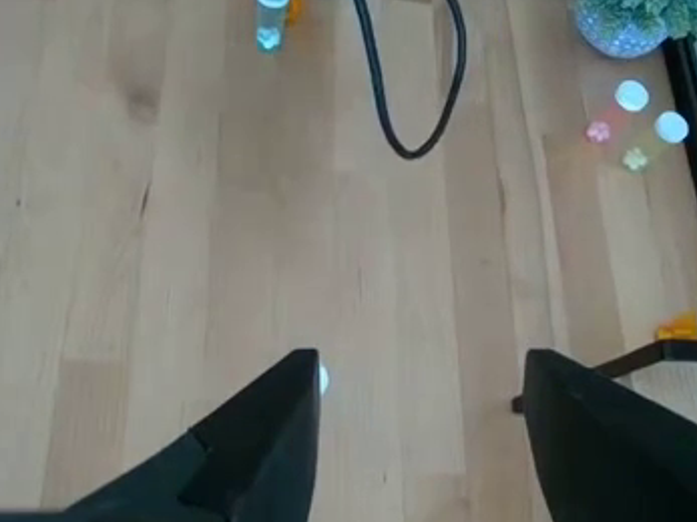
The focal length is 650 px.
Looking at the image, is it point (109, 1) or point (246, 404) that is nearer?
point (246, 404)

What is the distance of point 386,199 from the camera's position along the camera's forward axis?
534mm

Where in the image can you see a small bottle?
(320, 384)

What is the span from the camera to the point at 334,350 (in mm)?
477

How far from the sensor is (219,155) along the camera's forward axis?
52.0 cm

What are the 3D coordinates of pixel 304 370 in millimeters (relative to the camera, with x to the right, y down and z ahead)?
(-7, 16, 96)

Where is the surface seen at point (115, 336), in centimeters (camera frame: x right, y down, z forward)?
(-16.2, 5.3, 45.1)

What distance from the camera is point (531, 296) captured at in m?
0.53

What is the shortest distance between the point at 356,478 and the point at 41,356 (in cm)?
23.0

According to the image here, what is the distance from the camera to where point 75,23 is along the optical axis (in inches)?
21.31

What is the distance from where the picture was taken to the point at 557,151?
23.08 inches

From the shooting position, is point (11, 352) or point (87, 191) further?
point (87, 191)

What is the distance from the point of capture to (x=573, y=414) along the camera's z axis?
85 millimetres

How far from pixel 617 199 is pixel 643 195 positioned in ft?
0.09

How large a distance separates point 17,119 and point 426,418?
383 millimetres

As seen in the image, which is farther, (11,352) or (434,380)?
(434,380)

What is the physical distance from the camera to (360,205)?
20.75 inches

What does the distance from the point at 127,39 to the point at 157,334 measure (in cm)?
25.7
